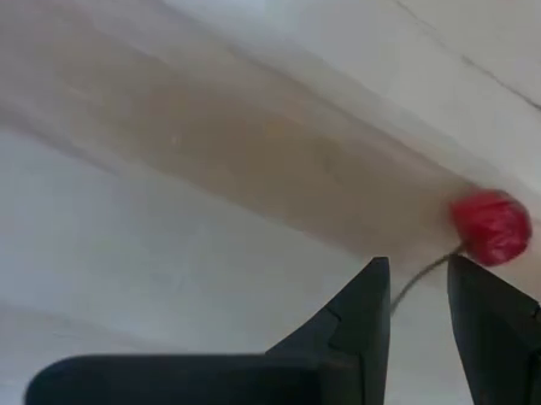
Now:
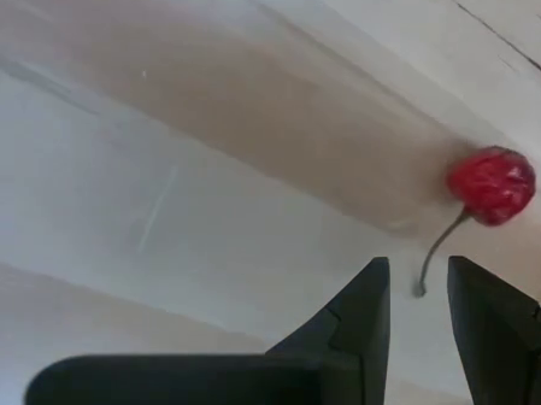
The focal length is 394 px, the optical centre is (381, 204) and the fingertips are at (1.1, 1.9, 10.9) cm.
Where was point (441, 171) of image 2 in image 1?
[446, 211]
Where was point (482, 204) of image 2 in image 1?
[487, 243]
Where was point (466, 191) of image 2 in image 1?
[468, 229]
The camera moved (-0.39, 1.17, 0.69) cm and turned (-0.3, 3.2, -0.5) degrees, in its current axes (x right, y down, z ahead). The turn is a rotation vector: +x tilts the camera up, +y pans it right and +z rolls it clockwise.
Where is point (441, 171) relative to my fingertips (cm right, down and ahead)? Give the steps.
In image 1: (446, 211)
Lens distortion: small
With the camera's turn undone = (446, 211) rotated by (0.3, -3.2, 0.5) degrees = (424, 209)
Disparity in y = 209 - 171 = 38 px
Pixels from centre = 209 - 204 = 5 px
Depth = (focal length · move down - pixels from centre · move ahead) / disparity = (394 · 1.17 - 5 · 0.69) / 38 = (460.98 - 3.45) / 38 = 457.53 / 38 = 12.0 cm
Right of the camera = (x - centre x) · depth / focal length = (441 - 381) · 12.0 / 394 = 1.8 cm
Down from the camera = (y - centre y) · depth / focal length = (171 - 204) · 12.0 / 394 = -1.0 cm
From the fingertips = (right, down, depth) - fingertips = (1.8, -1.0, 12.0) - (1.1, 1.9, 10.9) = (0.7, -2.9, 1.1) cm
Between the fingers? no
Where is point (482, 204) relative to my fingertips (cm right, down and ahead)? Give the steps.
In image 1: (487, 243)
Lens distortion: small
With the camera's turn undone = (487, 243) rotated by (0.3, -3.2, 0.5) degrees = (463, 241)
Disparity in y = 241 - 204 = 37 px
Pixels from centre = 241 - 204 = 37 px
Depth = (focal length · move down - pixels from centre · move ahead) / disparity = (394 · 1.17 - 37 · 0.69) / 37 = (460.98 - 25.53) / 37 = 435.45 / 37 = 11.8 cm
Right of the camera = (x - centre x) · depth / focal length = (482 - 381) · 11.8 / 394 = 3.0 cm
Down from the camera = (y - centre y) · depth / focal length = (204 - 204) · 11.8 / 394 = 0.0 cm
From the fingertips = (right, down, depth) - fingertips = (3.0, 0.0, 11.8) - (1.1, 1.9, 10.9) = (1.9, -1.9, 0.9) cm
Between the fingers? maybe
